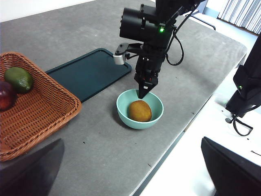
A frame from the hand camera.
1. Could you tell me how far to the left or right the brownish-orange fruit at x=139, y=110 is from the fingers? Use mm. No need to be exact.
right 14
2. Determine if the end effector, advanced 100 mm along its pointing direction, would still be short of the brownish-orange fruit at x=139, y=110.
Yes
